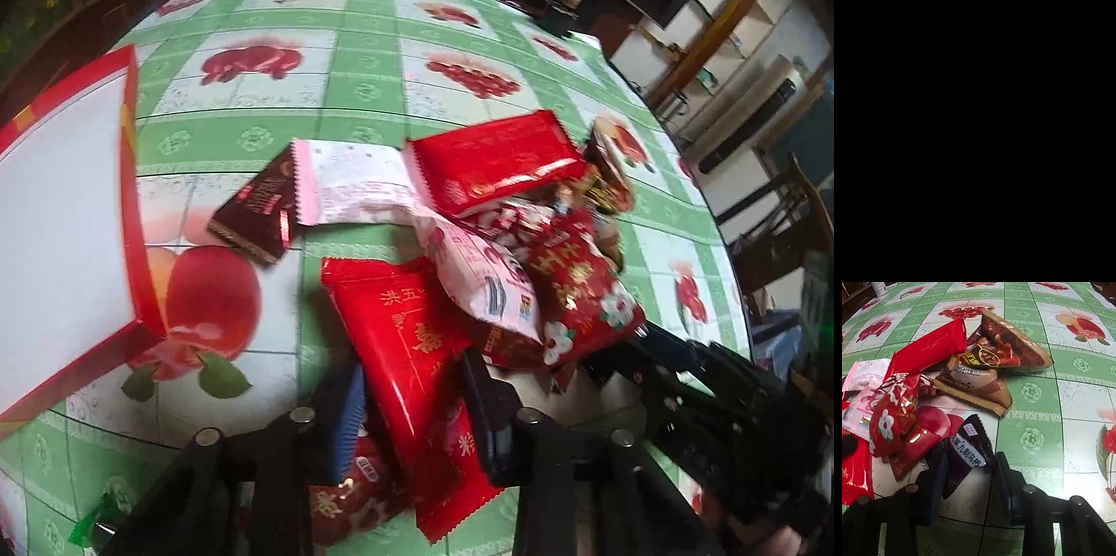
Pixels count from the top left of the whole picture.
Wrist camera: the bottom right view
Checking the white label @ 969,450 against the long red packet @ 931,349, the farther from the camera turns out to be the long red packet.
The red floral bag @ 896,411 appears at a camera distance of 10.0 cm.
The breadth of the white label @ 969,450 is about 1.1 cm.
